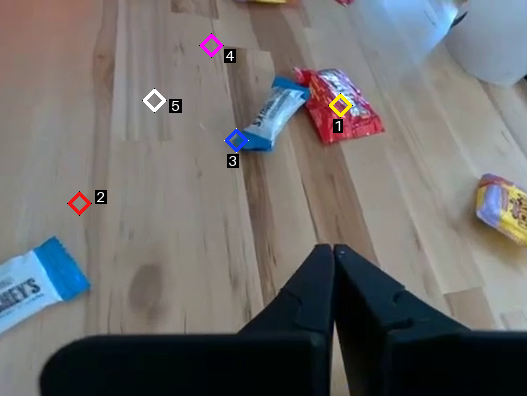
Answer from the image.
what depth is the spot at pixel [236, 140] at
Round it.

11 inches

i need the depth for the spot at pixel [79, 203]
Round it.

9 inches

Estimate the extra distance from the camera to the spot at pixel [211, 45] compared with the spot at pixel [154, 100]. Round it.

2 inches

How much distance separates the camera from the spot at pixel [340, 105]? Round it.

12 inches

